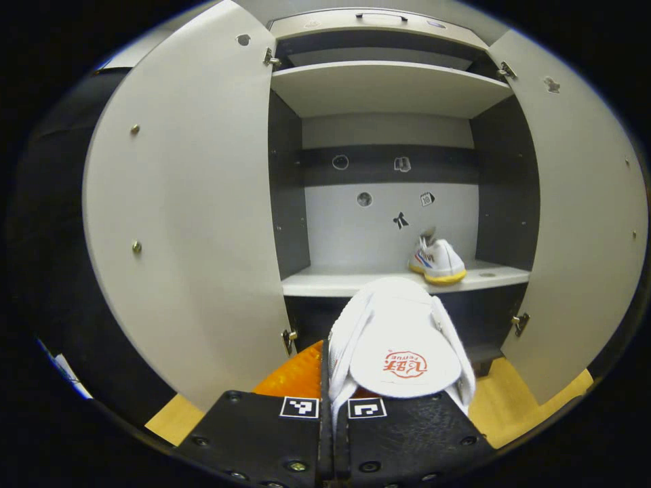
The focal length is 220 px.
**Question:** Estimate depth: the point at (x=258, y=220). Report lengths in m.
**Answer:** 0.310 m

**Question:** Can you tell how far the point at (x=367, y=192) is from the camera (m)?
**Answer:** 0.558 m

**Question:** How much more distant than the point at (x=289, y=315) is the point at (x=364, y=193) (m)?
**Answer:** 0.160 m

**Question:** The point at (x=161, y=227) and the point at (x=395, y=215): which one is nearer to the camera?
**Answer:** the point at (x=161, y=227)

